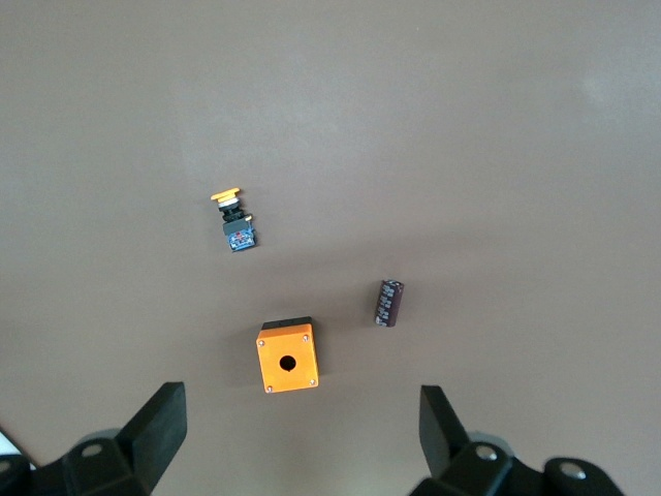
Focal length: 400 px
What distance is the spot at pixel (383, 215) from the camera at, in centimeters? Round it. 56 cm
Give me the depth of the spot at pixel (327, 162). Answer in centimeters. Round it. 54 cm
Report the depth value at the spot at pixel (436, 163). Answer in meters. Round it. 0.55 m
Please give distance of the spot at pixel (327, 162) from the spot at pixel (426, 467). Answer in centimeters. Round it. 50 cm
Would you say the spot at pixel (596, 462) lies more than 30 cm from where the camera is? Yep
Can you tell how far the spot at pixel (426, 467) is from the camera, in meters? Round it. 0.63 m
